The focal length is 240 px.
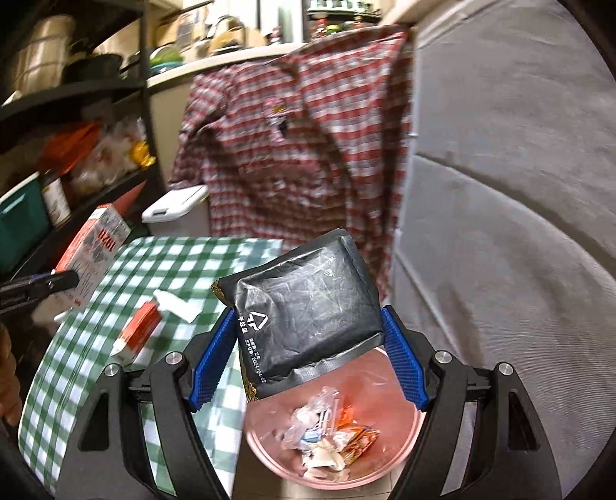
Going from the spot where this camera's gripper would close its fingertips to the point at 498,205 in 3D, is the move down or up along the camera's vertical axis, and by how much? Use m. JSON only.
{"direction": "up", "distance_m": 0.080}

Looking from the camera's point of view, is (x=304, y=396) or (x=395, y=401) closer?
(x=395, y=401)

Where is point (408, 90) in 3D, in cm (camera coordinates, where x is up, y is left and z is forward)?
(31.0, -19.3, 34.3)

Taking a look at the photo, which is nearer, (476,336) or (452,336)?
(476,336)

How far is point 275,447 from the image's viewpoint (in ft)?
0.986

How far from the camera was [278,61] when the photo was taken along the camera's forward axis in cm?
49.5

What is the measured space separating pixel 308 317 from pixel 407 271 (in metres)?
0.333

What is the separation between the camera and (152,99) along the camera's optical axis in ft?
2.050

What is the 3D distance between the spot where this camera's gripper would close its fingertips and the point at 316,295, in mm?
20

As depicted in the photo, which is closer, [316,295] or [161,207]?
[316,295]

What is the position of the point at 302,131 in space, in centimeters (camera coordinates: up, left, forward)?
(32.5, 1.6, 57.7)

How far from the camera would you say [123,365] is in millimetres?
251

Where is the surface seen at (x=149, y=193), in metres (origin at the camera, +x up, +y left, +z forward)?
(0.243, 0.658, 0.800)

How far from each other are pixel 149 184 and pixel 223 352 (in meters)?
0.977

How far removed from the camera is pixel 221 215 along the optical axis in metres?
0.853

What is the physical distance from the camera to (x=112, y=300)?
36.5cm

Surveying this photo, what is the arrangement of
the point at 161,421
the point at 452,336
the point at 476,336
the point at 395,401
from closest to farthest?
1. the point at 161,421
2. the point at 476,336
3. the point at 452,336
4. the point at 395,401

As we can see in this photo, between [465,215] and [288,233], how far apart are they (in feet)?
2.165

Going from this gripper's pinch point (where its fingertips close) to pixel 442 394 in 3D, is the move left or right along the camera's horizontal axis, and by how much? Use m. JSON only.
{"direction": "right", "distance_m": 0.040}

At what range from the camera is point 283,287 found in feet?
0.393

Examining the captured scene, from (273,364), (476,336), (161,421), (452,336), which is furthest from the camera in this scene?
(452,336)

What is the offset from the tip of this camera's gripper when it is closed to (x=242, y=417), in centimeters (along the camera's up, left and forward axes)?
(-15.9, 7.9, 9.4)

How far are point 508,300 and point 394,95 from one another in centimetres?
40.1

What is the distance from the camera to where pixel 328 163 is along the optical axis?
57.4 centimetres

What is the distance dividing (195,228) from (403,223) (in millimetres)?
668

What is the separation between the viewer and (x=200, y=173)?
0.786 m

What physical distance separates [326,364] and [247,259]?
0.398 m
